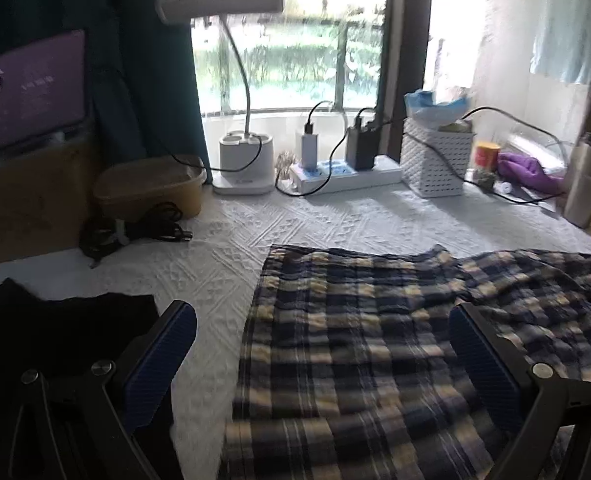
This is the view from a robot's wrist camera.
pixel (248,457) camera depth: 5.8 inches
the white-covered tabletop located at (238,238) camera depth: 14.5 inches
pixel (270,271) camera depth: 12.3 inches
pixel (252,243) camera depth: 14.2 inches
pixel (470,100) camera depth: 13.9 inches
